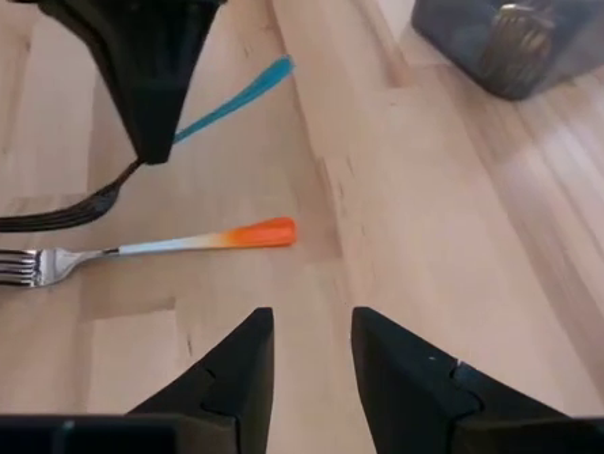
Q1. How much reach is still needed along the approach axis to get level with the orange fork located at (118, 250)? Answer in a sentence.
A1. Ignoring sideways offset, the orange fork located at (118, 250) is ahead of the fingertips along the approach axis by 117 mm.

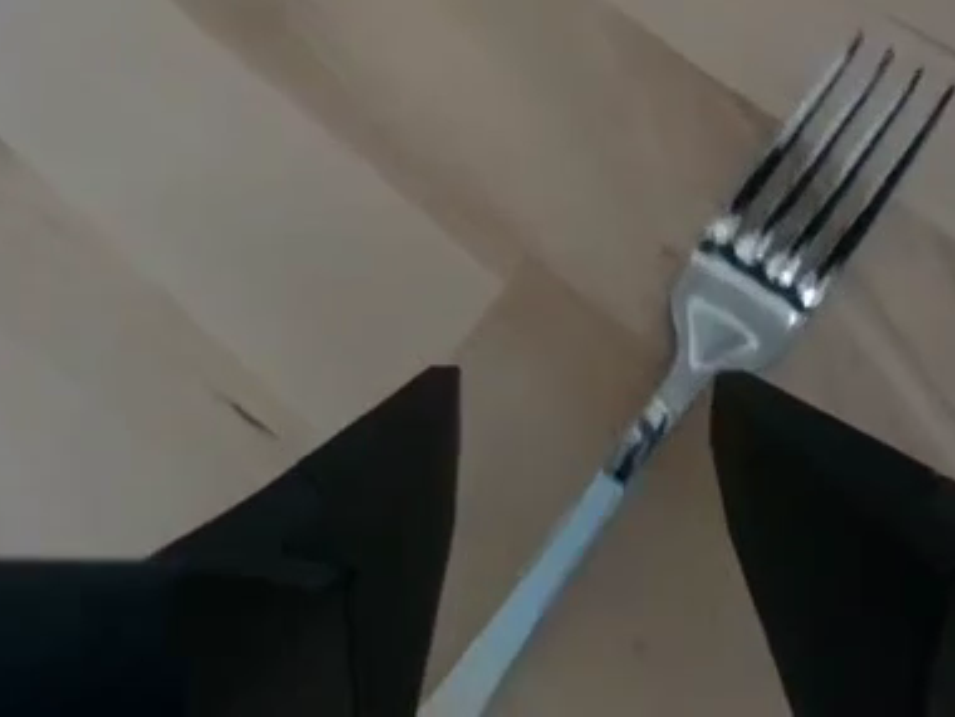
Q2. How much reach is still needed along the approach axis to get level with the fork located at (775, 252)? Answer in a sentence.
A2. Ignoring sideways offset, the fork located at (775, 252) is ahead of the fingertips along the approach axis by 30 mm.

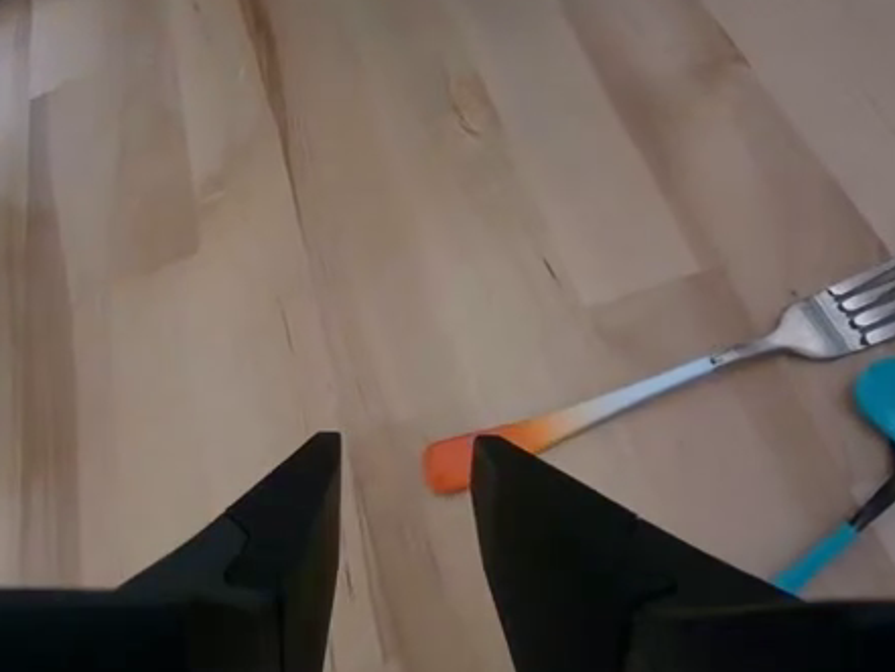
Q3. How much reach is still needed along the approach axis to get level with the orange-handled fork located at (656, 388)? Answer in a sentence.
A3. Ignoring sideways offset, the orange-handled fork located at (656, 388) is ahead of the fingertips along the approach axis by 93 mm.

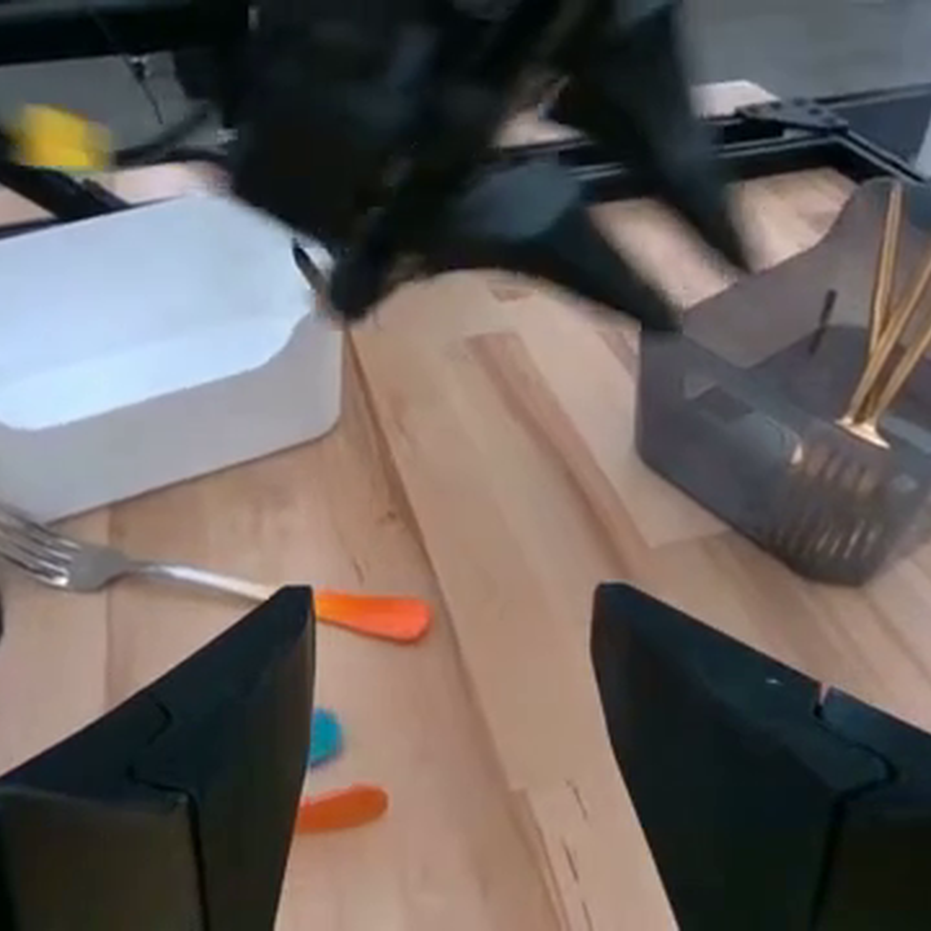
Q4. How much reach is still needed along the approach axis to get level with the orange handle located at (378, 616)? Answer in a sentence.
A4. Ignoring sideways offset, the orange handle located at (378, 616) is ahead of the fingertips along the approach axis by 200 mm.

